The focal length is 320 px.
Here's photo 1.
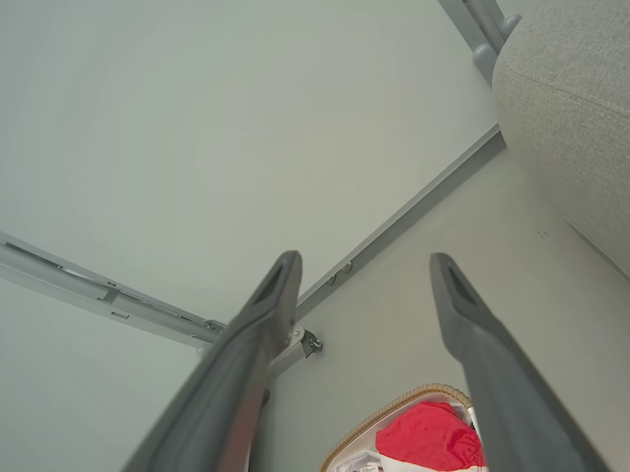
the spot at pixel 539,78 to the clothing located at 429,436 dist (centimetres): 40.7
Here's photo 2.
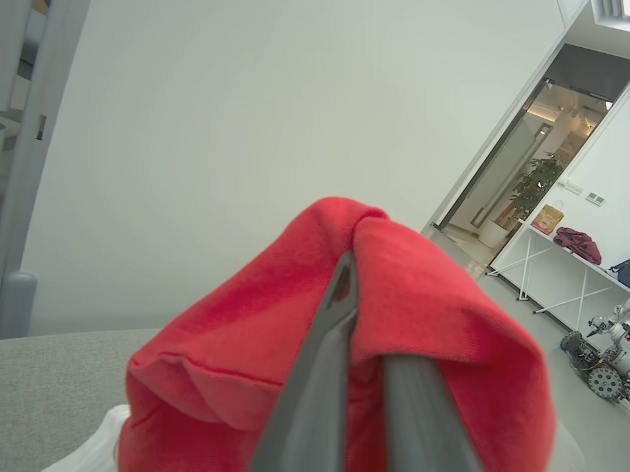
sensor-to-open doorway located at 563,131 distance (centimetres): 350.4
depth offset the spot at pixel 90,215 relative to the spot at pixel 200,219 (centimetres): -9.9
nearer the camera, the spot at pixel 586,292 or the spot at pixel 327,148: spot at pixel 327,148
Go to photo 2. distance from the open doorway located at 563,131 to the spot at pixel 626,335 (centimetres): 250.1
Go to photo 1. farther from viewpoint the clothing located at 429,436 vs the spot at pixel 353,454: spot at pixel 353,454
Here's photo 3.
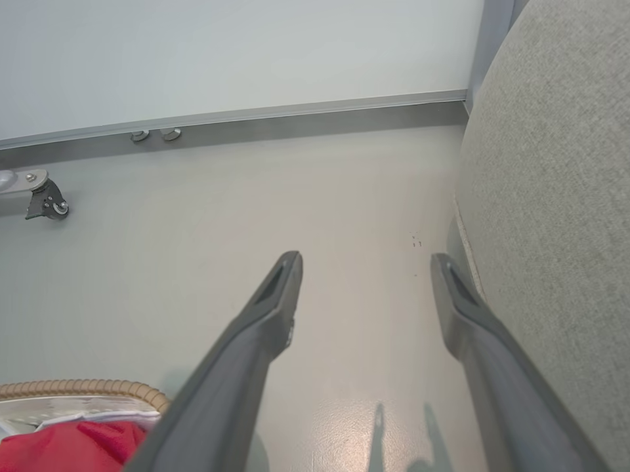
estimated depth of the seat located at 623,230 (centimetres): 11.4
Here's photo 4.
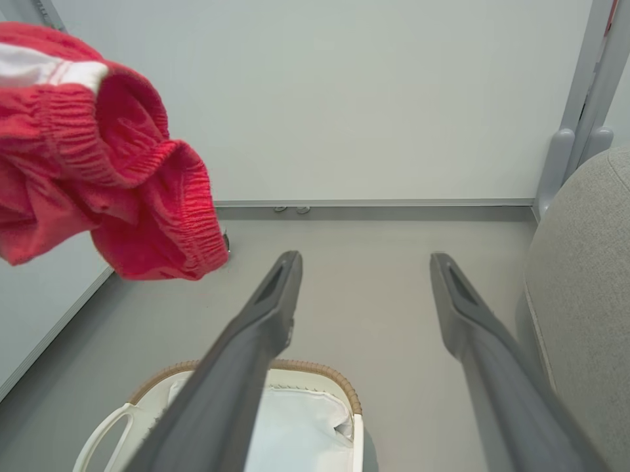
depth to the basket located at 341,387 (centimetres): 37.2
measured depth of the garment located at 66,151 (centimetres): 13.3
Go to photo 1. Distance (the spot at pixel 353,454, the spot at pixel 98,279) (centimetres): 72.9
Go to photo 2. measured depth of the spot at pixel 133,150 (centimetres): 52.9
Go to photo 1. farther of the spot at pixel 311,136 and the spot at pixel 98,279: spot at pixel 98,279
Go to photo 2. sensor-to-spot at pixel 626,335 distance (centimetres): 218.8
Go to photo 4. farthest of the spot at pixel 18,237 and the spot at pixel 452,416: spot at pixel 452,416
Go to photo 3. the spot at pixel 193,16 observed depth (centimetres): 45.2
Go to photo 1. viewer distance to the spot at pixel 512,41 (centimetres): 32.6
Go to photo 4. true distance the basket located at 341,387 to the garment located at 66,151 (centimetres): 34.2
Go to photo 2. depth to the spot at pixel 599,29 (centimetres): 278.3
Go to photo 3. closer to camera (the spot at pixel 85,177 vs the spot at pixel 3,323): spot at pixel 3,323
